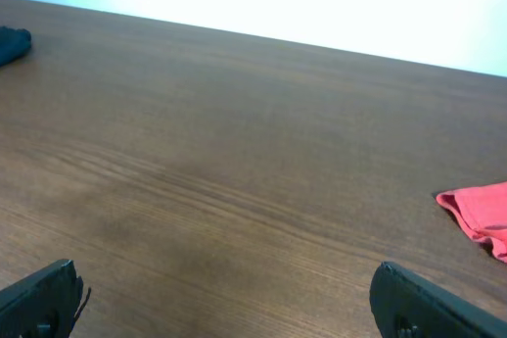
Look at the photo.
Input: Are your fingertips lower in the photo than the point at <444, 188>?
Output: Yes
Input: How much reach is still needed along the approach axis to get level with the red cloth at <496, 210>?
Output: 179 mm
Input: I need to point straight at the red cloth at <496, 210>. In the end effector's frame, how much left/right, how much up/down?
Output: Right 253 mm, then down 93 mm
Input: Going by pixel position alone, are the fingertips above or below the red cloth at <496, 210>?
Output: Below
